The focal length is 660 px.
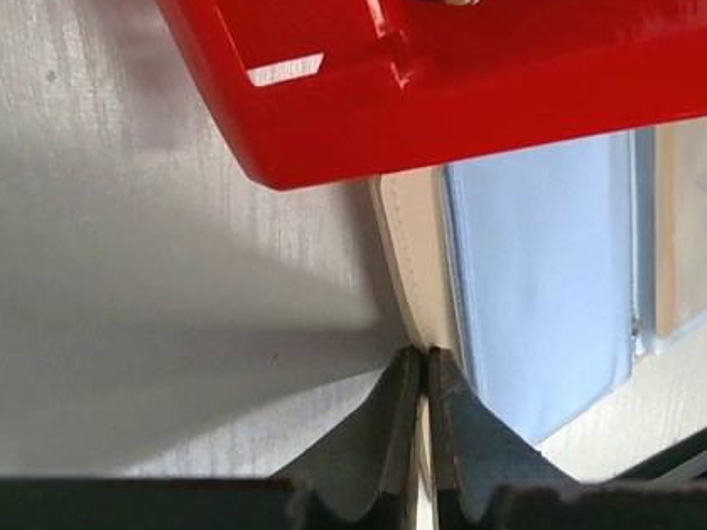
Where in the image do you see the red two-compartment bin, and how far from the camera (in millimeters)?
(561,56), 66 millimeters

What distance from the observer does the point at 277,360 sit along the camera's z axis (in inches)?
5.43

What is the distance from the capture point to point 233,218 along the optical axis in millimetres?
123

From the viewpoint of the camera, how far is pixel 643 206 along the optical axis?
17.6 centimetres

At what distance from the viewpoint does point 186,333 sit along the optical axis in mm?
125

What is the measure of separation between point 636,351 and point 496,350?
2.82 inches

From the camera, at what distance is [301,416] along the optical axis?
0.146 meters

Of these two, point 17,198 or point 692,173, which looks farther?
point 692,173

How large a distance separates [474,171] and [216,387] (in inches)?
2.73

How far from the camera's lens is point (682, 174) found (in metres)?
0.180

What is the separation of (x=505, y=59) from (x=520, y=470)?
0.048 m

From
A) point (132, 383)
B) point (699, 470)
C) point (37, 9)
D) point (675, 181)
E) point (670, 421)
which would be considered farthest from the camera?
point (699, 470)

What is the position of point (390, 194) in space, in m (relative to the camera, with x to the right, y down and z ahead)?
(0.007, -0.014, 0.134)

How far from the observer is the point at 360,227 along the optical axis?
0.455ft

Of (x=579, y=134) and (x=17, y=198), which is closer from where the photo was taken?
(x=579, y=134)

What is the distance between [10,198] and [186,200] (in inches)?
1.03

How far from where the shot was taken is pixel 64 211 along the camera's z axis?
0.108 meters

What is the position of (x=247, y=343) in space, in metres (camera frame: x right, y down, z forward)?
(-0.021, 0.016, 0.133)
